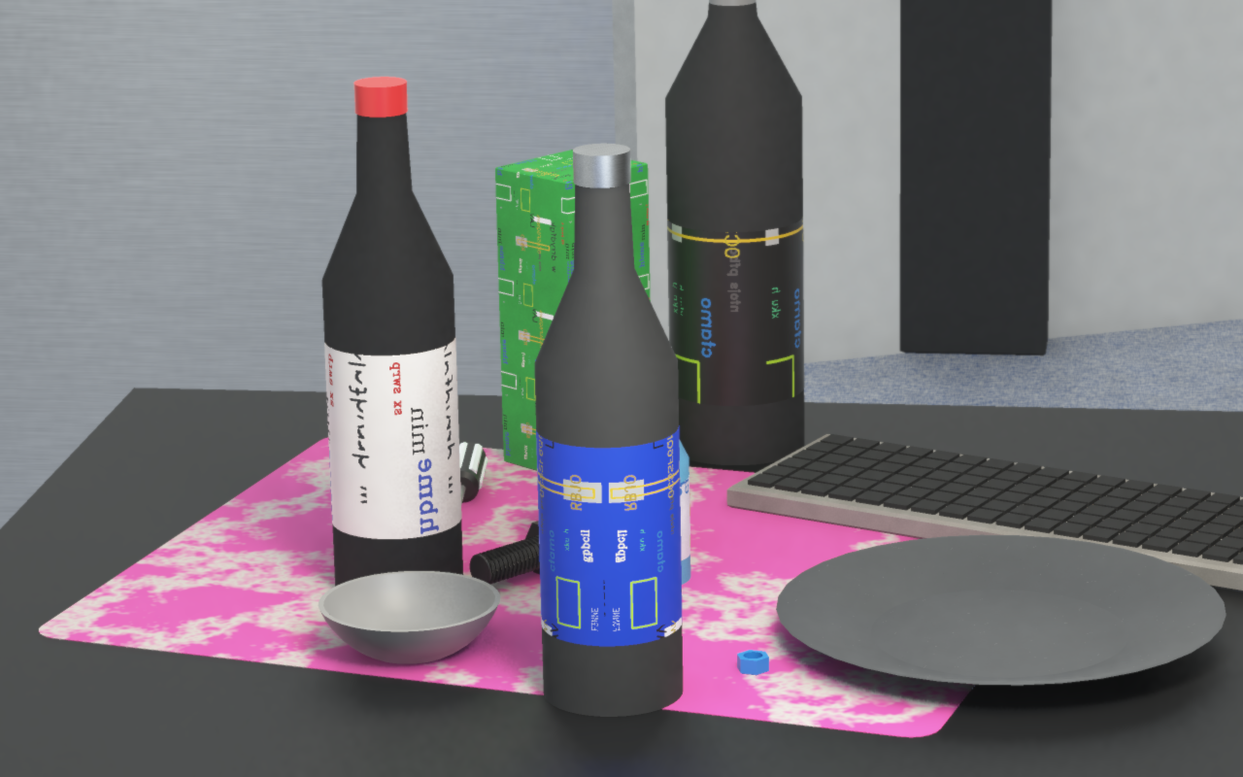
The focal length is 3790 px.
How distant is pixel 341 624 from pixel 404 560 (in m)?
0.12

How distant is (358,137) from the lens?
2.16m

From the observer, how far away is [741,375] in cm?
243.4

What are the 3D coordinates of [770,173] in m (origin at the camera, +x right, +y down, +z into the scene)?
(0.094, -0.136, 2.403)

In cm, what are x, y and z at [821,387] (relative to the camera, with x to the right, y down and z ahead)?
(28.0, -0.2, 531.8)

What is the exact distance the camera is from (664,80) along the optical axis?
526.2 cm

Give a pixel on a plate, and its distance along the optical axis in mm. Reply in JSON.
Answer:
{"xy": [1000, 610], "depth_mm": 2162}

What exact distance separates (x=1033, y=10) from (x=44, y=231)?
166.8 centimetres

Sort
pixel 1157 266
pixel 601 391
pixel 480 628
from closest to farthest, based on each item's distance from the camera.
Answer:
pixel 601 391 < pixel 480 628 < pixel 1157 266

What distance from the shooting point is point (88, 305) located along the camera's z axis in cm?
424.4

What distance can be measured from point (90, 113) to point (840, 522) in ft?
6.65

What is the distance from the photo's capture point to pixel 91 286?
4237 millimetres

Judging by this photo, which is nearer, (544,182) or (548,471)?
(548,471)

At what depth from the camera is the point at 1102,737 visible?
6.505 ft

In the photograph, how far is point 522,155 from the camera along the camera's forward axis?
4123 mm

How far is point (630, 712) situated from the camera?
2025 millimetres

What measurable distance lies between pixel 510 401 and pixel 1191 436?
0.45m

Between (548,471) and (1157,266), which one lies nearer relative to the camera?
(548,471)
